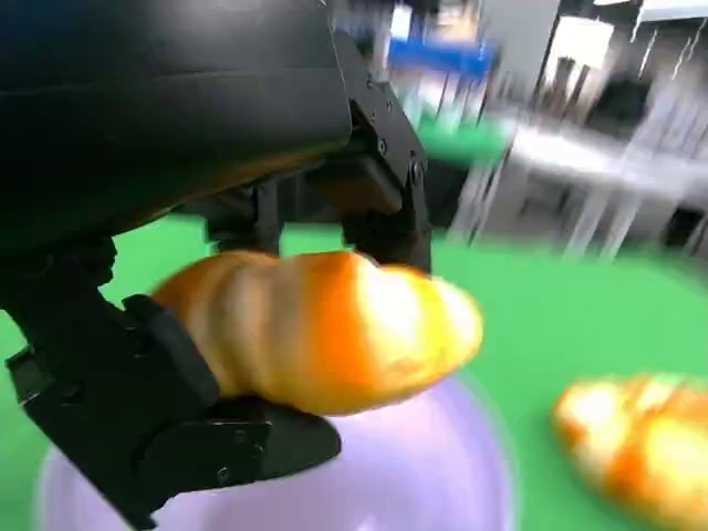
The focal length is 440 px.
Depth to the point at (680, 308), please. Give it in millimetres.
440mm

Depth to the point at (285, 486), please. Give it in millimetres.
193mm

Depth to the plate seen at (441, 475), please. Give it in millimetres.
210mm

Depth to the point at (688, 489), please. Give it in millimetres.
197mm

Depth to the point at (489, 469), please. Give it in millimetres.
206mm

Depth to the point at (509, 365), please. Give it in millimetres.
306mm

